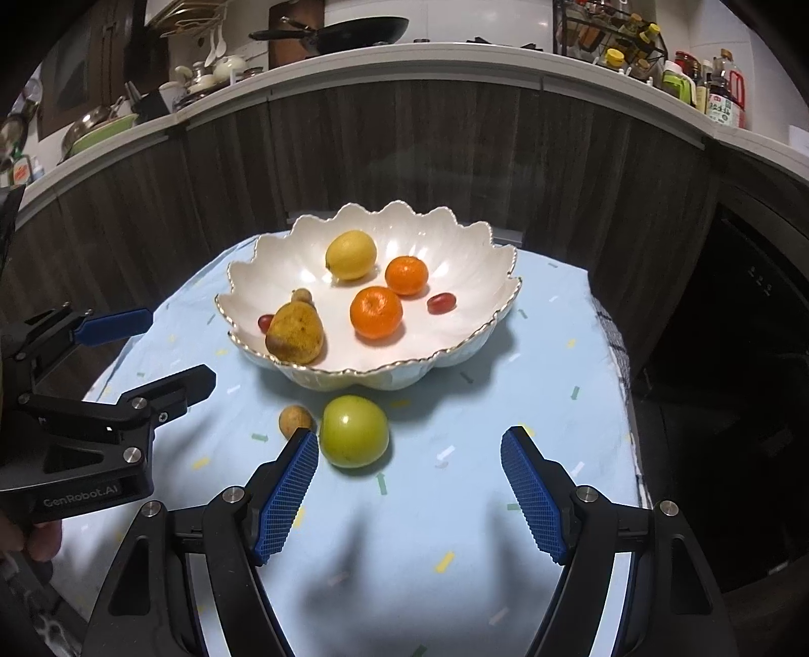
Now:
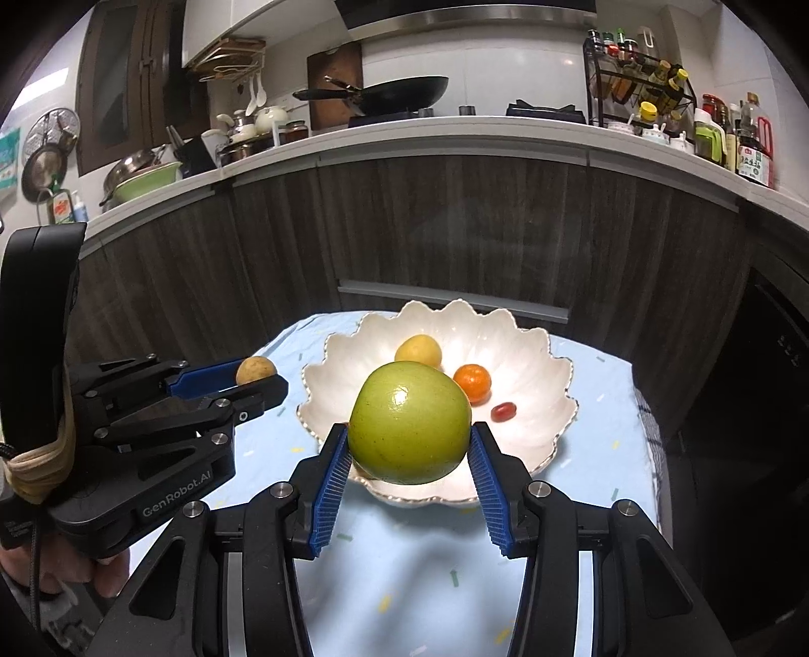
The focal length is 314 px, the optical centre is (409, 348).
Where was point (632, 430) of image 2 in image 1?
[590, 330]
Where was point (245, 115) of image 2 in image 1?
[204, 66]
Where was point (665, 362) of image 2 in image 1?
[627, 294]
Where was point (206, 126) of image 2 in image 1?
[164, 80]
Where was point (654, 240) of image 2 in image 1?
[611, 166]
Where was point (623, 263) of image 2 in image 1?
[579, 187]
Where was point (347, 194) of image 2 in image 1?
[296, 125]
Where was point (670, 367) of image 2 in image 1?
[632, 300]
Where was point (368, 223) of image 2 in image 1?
[316, 152]
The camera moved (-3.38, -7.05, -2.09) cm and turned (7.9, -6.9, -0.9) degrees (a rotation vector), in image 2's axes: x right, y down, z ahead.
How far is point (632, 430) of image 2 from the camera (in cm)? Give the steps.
In image 1: (590, 330)
Lens distortion: too large to triangulate
Depth ≈ 27.8 cm
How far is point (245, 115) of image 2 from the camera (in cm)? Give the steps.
In image 1: (204, 66)
Lens distortion: too large to triangulate
Depth ≈ 98.3 cm
